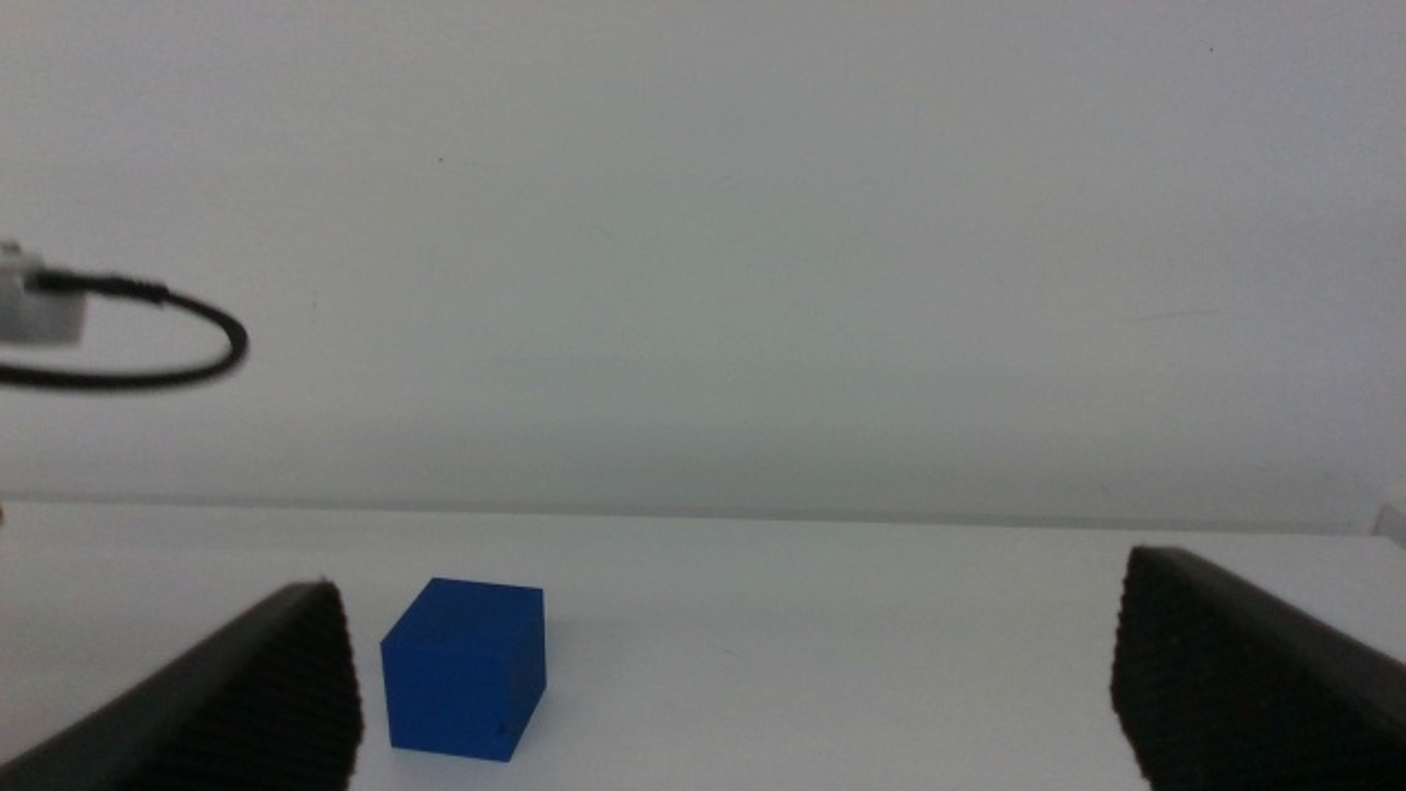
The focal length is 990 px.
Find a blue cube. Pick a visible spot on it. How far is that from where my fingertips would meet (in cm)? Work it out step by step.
Where the fingertips would meet: at (749, 668), depth: about 11.9 cm
Blue cube: at (466, 640), depth: about 40.6 cm
Forward = object depth - fingertip depth = 40.6 - 11.9 = 28.7 cm
Right of the fingertips: about -9.8 cm
Down from the fingertips: about 6.6 cm
Straight-line distance = sqrt(forward^2 + right^2 + down^2) = sqrt(28.7^2 + (-9.8)^2 + 6.6^2) = 31.0 cm
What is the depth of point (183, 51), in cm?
55.6
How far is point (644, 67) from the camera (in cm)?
55.5
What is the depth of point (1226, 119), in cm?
56.0
